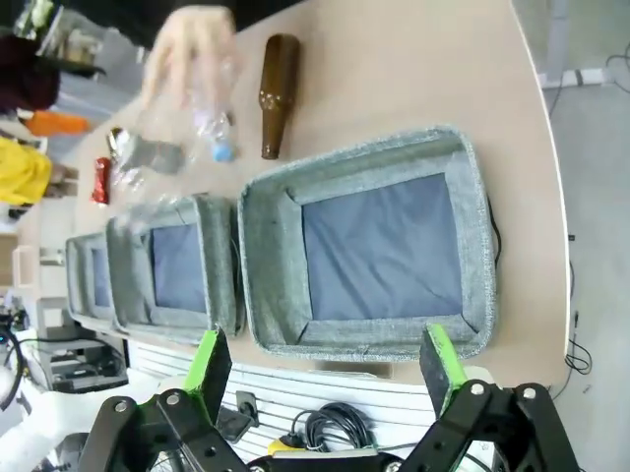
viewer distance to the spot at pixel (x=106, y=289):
813 mm.
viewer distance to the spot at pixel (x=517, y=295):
347 mm.
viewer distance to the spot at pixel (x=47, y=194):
2008 mm.
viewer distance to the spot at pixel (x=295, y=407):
669 mm.
